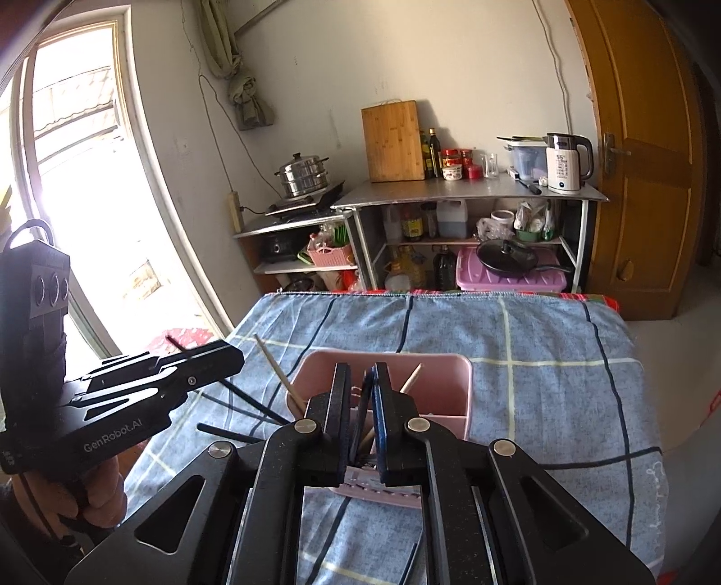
Report the depth value at the spot at pixel (268, 190).
1: 3 ft 2: 5 ft
Answer: 2: 5 ft
I'd like the distance from the camera to the spot at pixel (181, 209).
Answer: 4 ft
what depth is the spot at pixel (160, 340) at
1: 11 ft 2: 7 ft 3: 4 ft 4: 19 ft
Answer: 2: 7 ft
Need depth of the spot at pixel (213, 172) from the camera.
1: 20 ft 2: 9 ft 3: 4 ft 4: 2 ft
Answer: 3: 4 ft
From where this photo was taken, how far away is the spot at pixel (503, 230)?
1: 4 ft 2: 2 ft
Answer: 1: 4 ft
What's the straight distance from the spot at pixel (503, 230) over to the spot at pixel (181, 209)?
1: 2 ft 2: 3 ft 3: 5 ft 4: 1 ft
Answer: 3: 5 ft
Measure the spot at pixel (213, 172) to the spot at pixel (160, 340), straight line.
1: 6 ft 2: 4 ft 3: 8 ft
Answer: 1: 6 ft
